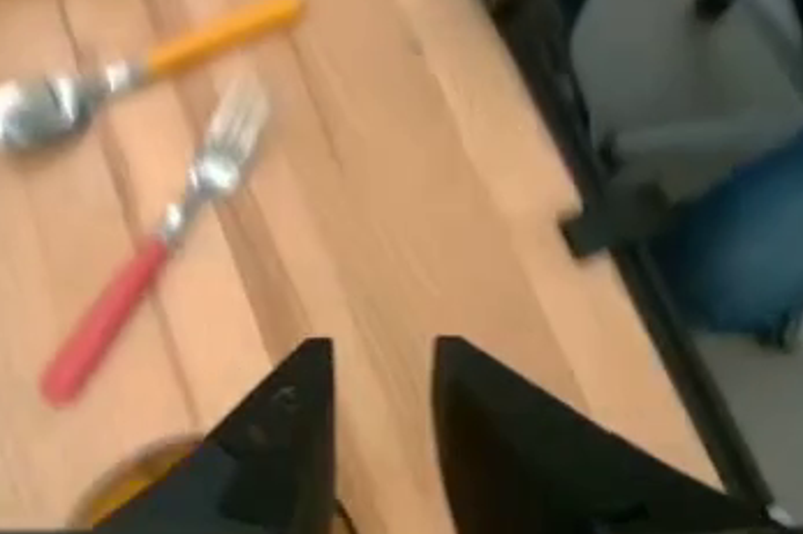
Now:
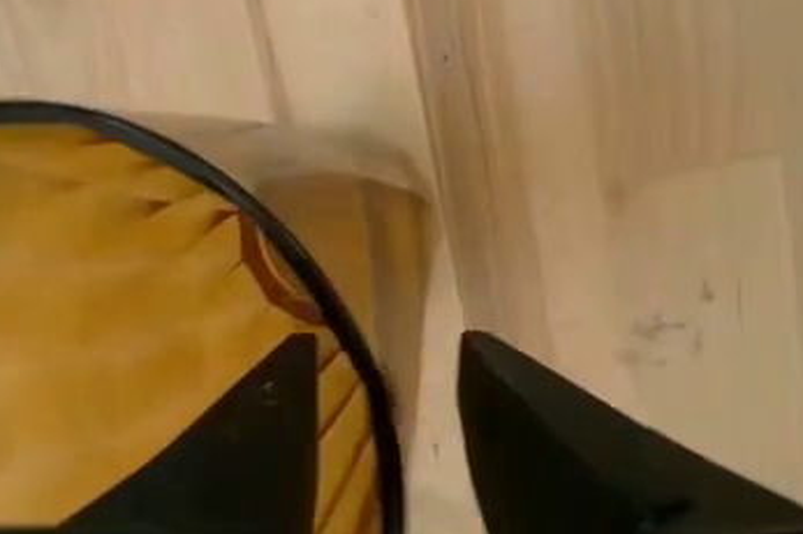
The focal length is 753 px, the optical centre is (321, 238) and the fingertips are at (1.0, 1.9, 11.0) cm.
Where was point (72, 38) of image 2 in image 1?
[58, 439]
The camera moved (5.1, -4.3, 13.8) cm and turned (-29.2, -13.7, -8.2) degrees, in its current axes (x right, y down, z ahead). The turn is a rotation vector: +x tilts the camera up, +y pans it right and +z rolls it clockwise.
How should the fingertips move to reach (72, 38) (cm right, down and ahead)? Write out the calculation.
Match in image 1: (58, 439)
Lens distortion: small
With the camera's turn undone = (58, 439) rotated by (29.2, 13.7, 8.2) degrees = (253, 20)
Disparity in x = 253 − 72 = 181 px
Pixels from centre = 253 − 321 = -68 px
Depth = (focal length × move right − pixels from centre × move ahead) / disparity = (753 × 5.1 − (-68) × 13.8) / 181 = (3840.3 − (-938.4)) / 181 = 4778.7 / 181 = 26.4 cm
Right of the camera = (x − centre x) × depth / focal length = (72 − 321) × 26.4 / 753 = -8.7 cm
Down from the camera = (y − centre y) × depth / focal length = (38 − 238) × 26.4 / 753 = -7.0 cm
From the fingertips = (right, down, depth) − fingertips = (-8.7, -7.0, 26.4) − (1.0, 1.9, 11.0) = (-9.7, -8.9, 15.4) cm
Between the fingers? no
